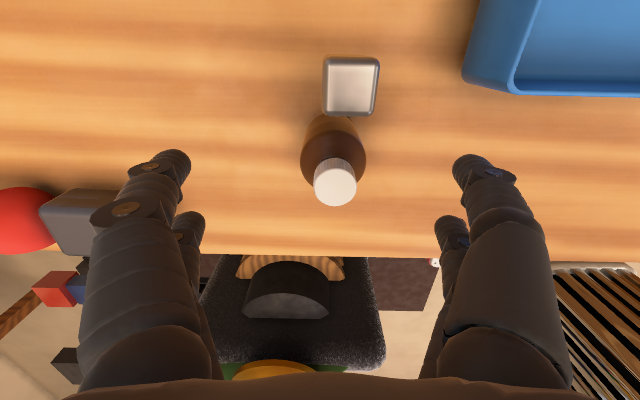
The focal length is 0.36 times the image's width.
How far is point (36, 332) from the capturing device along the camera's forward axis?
68.93 inches

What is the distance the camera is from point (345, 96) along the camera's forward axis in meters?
0.115

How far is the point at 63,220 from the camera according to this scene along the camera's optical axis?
22.3cm

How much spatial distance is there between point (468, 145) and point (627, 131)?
137 millimetres

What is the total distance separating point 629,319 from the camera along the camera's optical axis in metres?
0.452

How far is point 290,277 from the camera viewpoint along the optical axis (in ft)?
2.738

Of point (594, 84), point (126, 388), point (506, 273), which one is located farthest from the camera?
point (594, 84)

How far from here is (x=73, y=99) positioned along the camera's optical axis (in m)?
0.212

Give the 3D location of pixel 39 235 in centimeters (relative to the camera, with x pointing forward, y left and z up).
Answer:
(23.4, 26.3, -3.3)

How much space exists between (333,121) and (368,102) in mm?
71

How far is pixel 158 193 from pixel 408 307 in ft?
5.642

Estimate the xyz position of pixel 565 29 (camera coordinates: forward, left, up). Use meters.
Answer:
(0.173, -0.170, 0.118)

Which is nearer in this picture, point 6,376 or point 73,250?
point 73,250

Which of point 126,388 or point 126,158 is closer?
point 126,388

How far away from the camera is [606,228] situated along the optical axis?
27.7 cm

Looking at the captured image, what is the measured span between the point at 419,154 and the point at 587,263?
0.634m

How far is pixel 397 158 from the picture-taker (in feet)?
0.777

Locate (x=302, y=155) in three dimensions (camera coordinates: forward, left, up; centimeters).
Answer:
(17.2, 1.2, 3.1)

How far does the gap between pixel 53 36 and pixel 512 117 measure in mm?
374

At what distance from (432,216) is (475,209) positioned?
7.77 inches

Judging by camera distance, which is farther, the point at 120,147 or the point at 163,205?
the point at 120,147

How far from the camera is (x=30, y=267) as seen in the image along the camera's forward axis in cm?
141.4

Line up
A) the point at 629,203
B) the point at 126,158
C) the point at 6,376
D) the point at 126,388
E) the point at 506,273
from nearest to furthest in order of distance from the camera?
the point at 126,388 < the point at 506,273 < the point at 126,158 < the point at 629,203 < the point at 6,376
